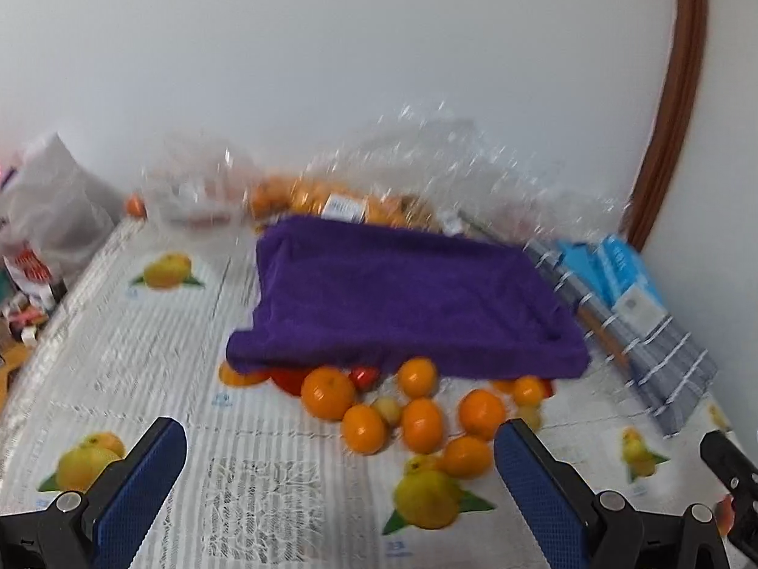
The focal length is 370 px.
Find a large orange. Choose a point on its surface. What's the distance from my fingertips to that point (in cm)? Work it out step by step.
Where the fingertips would meet: pixel (340, 411), depth: about 13.1 cm
Large orange: pixel (328, 393), depth: about 27.1 cm
Ahead = object depth - fingertip depth = 27.1 - 13.1 = 14.0 cm
Right of the fingertips: about -0.9 cm
Down from the fingertips: about 2.4 cm
Total distance = sqrt(ahead^2 + right^2 + down^2) = sqrt(14.0^2 + (-0.9)^2 + 2.4^2) = 14.2 cm
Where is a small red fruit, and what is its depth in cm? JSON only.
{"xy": [365, 377], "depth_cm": 30.2}
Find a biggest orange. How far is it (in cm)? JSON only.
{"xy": [423, 423], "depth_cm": 25.5}
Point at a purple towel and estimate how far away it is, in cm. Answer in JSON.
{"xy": [348, 294], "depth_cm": 39.6}
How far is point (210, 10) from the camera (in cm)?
40.1
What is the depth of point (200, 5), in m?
0.392
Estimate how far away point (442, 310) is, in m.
0.405
